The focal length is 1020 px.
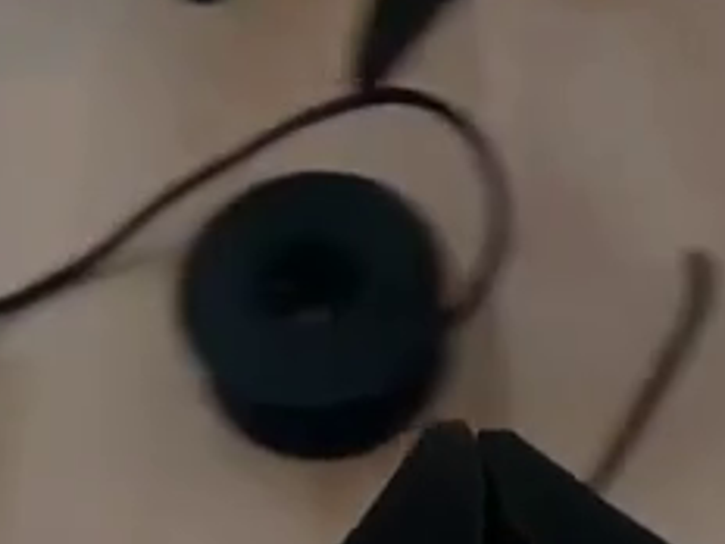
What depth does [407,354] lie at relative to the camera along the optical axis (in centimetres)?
23.9

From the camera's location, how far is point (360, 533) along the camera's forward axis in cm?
7.8

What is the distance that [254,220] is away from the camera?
0.264m

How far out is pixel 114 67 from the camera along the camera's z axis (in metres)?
0.342

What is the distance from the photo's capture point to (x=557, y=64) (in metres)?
0.331

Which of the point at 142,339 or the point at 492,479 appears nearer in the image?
the point at 492,479

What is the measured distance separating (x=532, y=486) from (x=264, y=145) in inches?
9.53

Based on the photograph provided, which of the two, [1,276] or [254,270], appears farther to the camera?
[1,276]

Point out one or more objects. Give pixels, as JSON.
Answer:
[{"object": "coiled cord", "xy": [310, 307]}]

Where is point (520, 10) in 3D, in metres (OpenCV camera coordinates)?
(0.054, -0.089, 0.346)

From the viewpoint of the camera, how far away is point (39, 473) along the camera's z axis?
26.2 centimetres

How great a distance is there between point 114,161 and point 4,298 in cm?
5.6

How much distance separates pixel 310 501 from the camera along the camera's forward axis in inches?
9.98

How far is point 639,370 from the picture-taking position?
0.880 feet

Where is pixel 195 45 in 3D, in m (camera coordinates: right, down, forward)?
(-0.057, -0.077, 0.346)

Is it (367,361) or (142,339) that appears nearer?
(367,361)

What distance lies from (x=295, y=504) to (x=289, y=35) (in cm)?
16.6
